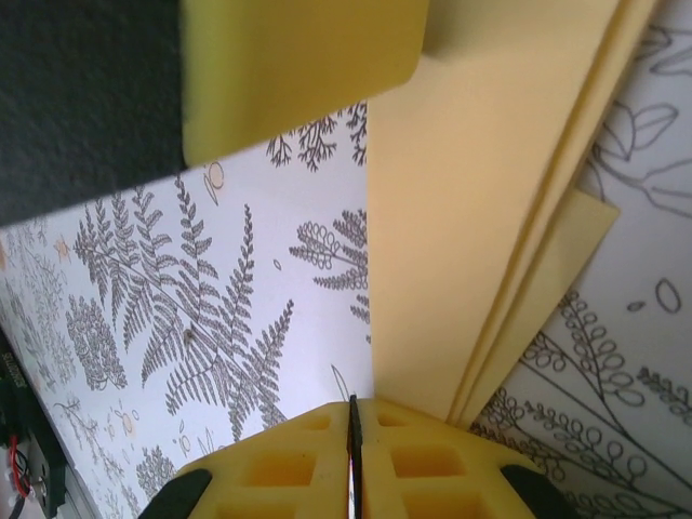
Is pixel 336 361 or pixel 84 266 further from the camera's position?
pixel 84 266

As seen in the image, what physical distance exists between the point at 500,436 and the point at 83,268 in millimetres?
204

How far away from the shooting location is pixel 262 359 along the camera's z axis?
119 mm

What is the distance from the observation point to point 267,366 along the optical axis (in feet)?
0.386

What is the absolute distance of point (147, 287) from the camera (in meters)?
0.160

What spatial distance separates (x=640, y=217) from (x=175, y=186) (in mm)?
125

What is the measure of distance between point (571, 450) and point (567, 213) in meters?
0.038

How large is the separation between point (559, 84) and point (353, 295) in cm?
5.5

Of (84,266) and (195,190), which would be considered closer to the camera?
(195,190)

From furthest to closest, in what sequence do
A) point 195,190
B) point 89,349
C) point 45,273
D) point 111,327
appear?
point 45,273, point 89,349, point 111,327, point 195,190

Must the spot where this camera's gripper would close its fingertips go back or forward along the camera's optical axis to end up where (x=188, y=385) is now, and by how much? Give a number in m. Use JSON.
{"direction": "forward", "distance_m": 0.057}

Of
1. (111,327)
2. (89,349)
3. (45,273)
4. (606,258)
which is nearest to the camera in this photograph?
(606,258)

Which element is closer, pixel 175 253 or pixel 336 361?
pixel 336 361

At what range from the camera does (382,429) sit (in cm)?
7.5

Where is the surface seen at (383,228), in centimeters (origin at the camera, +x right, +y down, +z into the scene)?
(0.7, -0.6, 8.3)

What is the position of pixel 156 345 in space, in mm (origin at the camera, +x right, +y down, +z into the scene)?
(-75, 33, 163)

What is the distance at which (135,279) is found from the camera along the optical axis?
0.166m

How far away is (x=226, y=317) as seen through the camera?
12.8cm

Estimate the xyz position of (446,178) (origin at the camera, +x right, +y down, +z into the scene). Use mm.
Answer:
(16, -14, 72)

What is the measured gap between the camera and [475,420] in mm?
79

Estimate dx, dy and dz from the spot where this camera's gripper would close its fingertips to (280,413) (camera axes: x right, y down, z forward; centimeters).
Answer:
(-2.0, 0.7, 2.4)

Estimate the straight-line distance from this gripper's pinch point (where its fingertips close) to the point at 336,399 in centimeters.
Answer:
1.0

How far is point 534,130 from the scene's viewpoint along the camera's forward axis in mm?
61

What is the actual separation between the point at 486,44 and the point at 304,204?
51mm

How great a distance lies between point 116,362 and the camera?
0.640 feet

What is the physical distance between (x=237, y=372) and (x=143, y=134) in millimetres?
104

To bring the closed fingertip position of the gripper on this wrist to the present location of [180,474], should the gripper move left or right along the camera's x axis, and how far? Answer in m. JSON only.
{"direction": "left", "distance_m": 0.026}
